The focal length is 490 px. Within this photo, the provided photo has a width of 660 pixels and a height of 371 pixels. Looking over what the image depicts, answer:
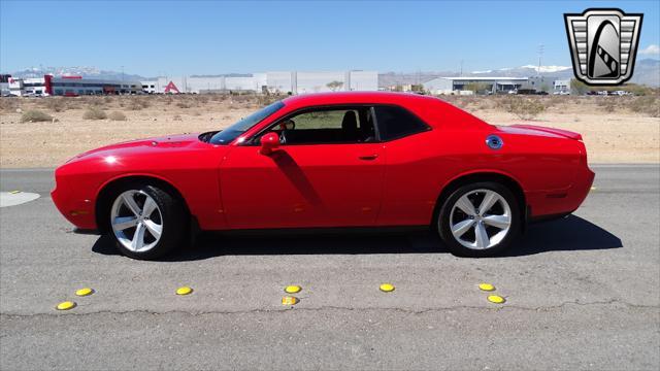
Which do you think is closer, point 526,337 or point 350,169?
point 526,337

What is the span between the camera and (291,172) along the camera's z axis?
4.32 meters

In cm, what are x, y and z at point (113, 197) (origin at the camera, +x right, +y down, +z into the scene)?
(-198, 11, 446)

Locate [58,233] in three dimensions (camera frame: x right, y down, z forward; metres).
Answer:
(-3.05, 0.54, 5.47)

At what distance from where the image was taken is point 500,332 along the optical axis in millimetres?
3209

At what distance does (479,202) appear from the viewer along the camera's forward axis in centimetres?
457

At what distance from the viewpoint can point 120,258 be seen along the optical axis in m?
4.64

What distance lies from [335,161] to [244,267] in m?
1.25

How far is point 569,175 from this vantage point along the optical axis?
455 centimetres

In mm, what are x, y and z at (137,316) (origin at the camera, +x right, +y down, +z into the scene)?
(-1361, 931, 3451)

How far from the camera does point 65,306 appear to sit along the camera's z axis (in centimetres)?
360

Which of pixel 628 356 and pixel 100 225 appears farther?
pixel 100 225

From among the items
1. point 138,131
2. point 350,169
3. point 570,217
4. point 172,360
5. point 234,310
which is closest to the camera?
point 172,360

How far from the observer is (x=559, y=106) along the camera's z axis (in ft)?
160

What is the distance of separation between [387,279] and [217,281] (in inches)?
55.8

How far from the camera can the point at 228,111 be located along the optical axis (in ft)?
136

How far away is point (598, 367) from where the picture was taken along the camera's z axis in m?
2.83

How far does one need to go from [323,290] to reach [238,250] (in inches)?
51.0

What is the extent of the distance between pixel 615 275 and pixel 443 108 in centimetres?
208

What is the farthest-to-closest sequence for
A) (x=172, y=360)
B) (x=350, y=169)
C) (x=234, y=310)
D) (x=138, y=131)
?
(x=138, y=131), (x=350, y=169), (x=234, y=310), (x=172, y=360)

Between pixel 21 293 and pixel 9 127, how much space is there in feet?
78.7

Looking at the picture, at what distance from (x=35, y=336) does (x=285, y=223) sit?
6.82 ft

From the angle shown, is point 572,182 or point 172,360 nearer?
point 172,360
